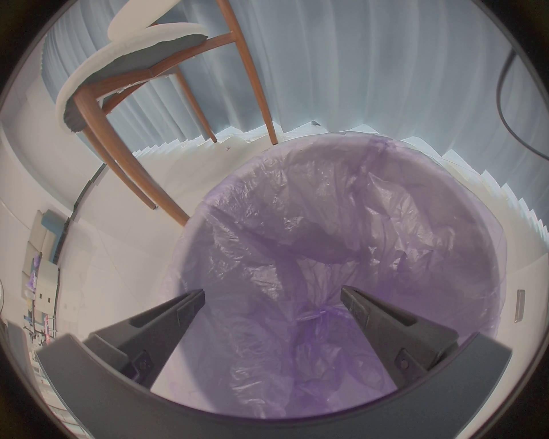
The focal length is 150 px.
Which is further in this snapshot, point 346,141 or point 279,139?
point 279,139

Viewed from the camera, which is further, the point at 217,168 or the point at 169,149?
the point at 169,149

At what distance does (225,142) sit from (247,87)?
281 mm

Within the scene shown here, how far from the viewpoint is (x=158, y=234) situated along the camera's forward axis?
44.3cm

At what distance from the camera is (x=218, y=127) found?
2.050 feet

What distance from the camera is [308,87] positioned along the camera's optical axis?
386mm

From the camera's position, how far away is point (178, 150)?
732mm

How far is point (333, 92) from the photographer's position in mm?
333

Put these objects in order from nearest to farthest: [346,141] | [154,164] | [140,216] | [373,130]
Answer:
[346,141] < [373,130] < [140,216] < [154,164]

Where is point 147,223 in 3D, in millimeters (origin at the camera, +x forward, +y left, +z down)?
(491, 517, 15)

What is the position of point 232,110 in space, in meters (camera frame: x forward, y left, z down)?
(0.523, 0.173, -0.458)

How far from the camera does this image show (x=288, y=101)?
0.42 meters

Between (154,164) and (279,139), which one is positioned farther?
(154,164)

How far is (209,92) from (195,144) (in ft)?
1.03

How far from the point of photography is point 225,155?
0.58 meters

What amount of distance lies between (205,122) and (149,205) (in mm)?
441

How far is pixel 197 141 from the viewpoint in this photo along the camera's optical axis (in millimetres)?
720

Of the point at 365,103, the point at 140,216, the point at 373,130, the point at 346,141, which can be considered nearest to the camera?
the point at 346,141

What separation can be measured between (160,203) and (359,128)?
2.169 ft

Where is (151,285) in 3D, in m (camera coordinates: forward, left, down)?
(0.349, 0.376, 0.203)

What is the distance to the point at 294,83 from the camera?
1.208 feet

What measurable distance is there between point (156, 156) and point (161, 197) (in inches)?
36.53

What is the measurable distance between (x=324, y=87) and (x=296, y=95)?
0.332ft
